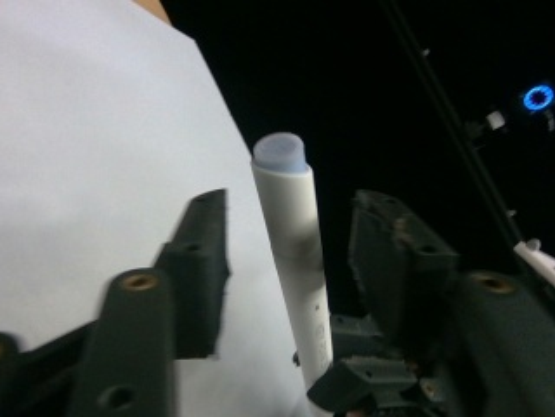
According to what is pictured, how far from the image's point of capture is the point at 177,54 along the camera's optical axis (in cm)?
46.6

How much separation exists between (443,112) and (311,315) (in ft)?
3.513

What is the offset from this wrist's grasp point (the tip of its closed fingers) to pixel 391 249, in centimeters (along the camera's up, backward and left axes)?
(-0.1, 3.3, -2.1)

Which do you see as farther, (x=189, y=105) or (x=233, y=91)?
(x=233, y=91)

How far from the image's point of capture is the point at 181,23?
124.2 cm

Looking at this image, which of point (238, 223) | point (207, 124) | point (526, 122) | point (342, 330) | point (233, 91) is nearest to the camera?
point (342, 330)

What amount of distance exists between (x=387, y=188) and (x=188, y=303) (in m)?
1.065

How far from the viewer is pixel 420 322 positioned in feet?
0.254

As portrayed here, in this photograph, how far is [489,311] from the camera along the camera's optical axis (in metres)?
0.062

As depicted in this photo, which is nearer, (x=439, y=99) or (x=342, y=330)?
(x=342, y=330)

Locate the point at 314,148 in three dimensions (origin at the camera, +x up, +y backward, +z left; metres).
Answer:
(0.178, -1.132, -0.109)

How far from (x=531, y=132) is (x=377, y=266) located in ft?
3.708

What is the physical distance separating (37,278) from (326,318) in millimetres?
139

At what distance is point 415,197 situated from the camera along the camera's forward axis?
106.9cm

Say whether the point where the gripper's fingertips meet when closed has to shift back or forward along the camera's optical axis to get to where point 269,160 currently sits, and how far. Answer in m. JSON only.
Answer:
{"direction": "back", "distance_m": 0.037}

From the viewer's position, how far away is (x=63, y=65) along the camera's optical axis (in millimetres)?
257

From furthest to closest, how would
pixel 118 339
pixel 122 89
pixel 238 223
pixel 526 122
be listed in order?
pixel 526 122, pixel 238 223, pixel 122 89, pixel 118 339

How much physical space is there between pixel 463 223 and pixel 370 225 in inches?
42.15

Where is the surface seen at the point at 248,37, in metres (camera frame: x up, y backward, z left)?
(0.535, -1.173, 0.091)

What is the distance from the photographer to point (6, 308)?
0.152 meters

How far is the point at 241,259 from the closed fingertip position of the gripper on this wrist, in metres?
0.259

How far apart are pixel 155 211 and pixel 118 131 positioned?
0.068m

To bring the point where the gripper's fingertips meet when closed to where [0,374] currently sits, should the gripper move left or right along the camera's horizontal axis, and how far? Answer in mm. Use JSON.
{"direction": "left", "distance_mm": 43}

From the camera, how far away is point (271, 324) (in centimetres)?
36.3

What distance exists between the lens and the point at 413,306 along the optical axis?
0.076 meters

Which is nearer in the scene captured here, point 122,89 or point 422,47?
point 122,89

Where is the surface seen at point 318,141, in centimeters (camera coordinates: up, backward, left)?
(19.8, -112.8, -11.9)
